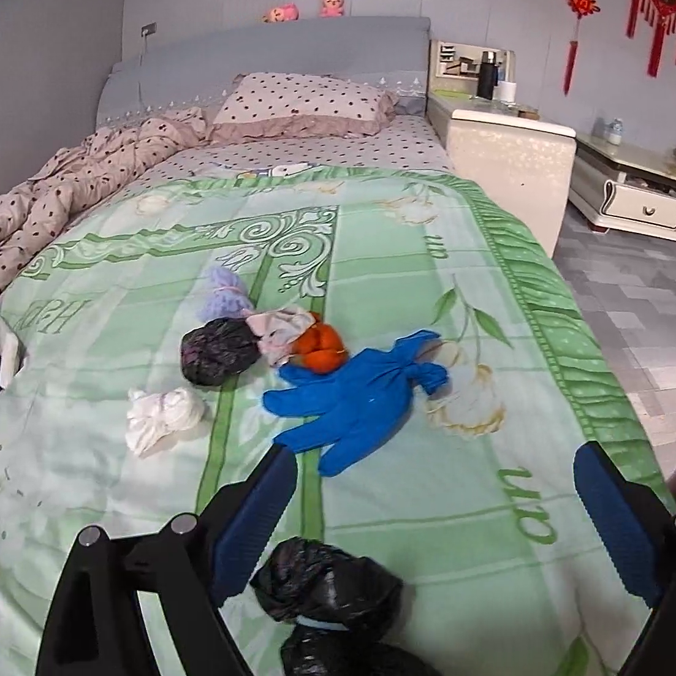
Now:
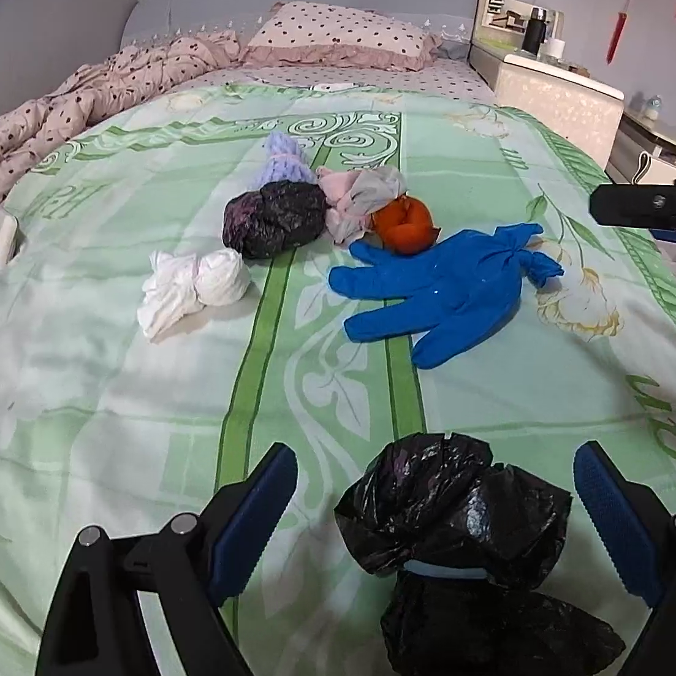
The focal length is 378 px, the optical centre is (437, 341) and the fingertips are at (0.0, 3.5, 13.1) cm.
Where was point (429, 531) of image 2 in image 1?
[306, 598]
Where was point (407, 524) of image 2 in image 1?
[287, 594]
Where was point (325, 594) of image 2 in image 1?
[256, 632]
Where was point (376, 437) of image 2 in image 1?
[290, 531]
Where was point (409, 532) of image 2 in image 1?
[292, 599]
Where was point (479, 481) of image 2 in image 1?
[332, 570]
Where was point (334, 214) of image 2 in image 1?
[262, 345]
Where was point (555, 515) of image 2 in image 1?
[387, 594]
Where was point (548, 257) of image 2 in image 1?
[437, 365]
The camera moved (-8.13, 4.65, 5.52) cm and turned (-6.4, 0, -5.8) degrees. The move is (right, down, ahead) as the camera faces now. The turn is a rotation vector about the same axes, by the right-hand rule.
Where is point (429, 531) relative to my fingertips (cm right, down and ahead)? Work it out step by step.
Match in image 1: (306, 598)
Lens distortion: too large to triangulate
Estimated depth ≈ 11.5 cm
Right of the camera ≈ -0.2 cm
Down from the camera ≈ 6.3 cm
From the fingertips = (right, down, depth) - fingertips = (-0.2, 6.3, 11.5) - (0.0, 3.5, 13.1) = (-0.2, 2.8, -1.6) cm
If I closed now, would that point be between the fingertips? no
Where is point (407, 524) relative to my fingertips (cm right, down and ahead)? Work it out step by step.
Match in image 1: (287, 594)
Lens distortion: too large to triangulate
Estimated depth ≈ 11.2 cm
Right of the camera ≈ -1.0 cm
Down from the camera ≈ 5.9 cm
From the fingertips = (right, down, depth) - fingertips = (-1.0, 5.9, 11.2) - (0.0, 3.5, 13.1) = (-1.0, 2.4, -1.9) cm
If I closed now, would that point be between the fingertips? no
